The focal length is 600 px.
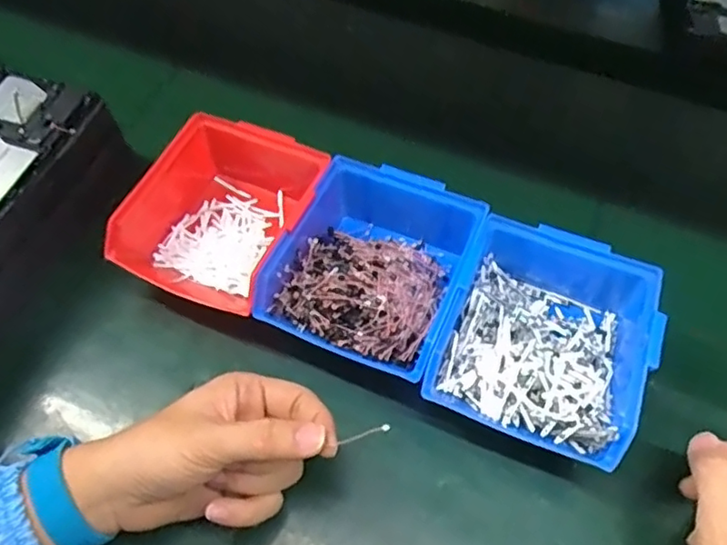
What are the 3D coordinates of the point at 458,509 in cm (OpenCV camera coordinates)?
(5.9, 14.8, 37.6)

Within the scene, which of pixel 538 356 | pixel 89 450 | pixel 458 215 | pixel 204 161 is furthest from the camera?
pixel 204 161

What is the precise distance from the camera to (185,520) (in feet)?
1.168

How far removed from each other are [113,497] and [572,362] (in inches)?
10.96

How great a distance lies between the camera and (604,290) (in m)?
0.447

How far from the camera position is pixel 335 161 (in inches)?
17.26

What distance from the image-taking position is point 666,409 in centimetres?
40.8

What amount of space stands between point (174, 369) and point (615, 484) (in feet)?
1.007

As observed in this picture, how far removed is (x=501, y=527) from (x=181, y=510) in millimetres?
193

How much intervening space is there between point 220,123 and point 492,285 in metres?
0.241

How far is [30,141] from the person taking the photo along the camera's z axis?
42.5 cm

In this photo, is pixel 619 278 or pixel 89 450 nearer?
pixel 89 450

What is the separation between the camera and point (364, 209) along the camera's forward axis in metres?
0.472

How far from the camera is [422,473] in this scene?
1.262 feet

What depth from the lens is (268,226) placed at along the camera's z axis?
48.6 cm

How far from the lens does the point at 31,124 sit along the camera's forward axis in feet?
1.413

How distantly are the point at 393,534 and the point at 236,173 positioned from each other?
315 mm

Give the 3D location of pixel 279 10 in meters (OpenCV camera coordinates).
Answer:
(-0.111, -0.348, 0.798)

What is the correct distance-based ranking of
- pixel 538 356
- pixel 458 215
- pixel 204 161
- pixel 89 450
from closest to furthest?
pixel 89 450, pixel 538 356, pixel 458 215, pixel 204 161

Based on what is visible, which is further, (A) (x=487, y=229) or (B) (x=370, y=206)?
(B) (x=370, y=206)

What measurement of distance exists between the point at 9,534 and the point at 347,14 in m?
0.675

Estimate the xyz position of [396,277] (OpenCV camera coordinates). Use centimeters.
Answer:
(2.4, 0.4, 43.0)

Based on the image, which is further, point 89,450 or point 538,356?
point 538,356
